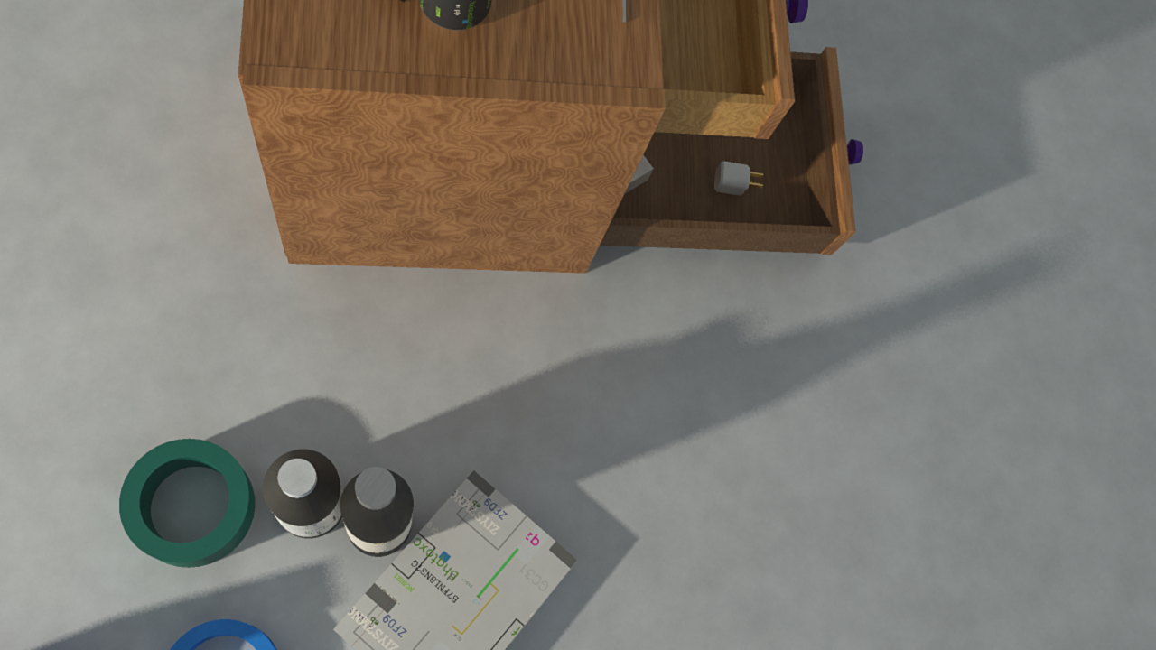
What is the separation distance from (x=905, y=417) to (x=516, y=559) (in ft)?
1.449

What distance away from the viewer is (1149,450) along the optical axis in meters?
1.194

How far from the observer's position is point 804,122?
1.221 m

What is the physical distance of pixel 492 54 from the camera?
2.641 ft

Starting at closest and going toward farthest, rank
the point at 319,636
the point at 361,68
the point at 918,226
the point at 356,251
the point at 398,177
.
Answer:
the point at 361,68
the point at 398,177
the point at 319,636
the point at 356,251
the point at 918,226

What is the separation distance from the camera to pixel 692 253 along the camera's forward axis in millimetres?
1178

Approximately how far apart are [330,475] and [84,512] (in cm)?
25.6

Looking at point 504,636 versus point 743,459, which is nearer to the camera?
point 504,636

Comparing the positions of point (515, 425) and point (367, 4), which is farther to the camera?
point (515, 425)

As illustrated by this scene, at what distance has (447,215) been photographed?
3.268 feet

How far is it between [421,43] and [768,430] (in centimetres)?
55.2

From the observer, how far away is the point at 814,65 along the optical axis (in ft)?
3.920

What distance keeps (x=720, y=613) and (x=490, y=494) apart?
253 mm

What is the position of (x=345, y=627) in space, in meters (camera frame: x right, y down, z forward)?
(-0.209, 0.272, 0.986)

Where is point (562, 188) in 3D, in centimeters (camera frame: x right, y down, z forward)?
(-1.4, -11.8, 94.5)

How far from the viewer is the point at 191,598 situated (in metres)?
0.997

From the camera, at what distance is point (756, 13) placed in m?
0.893
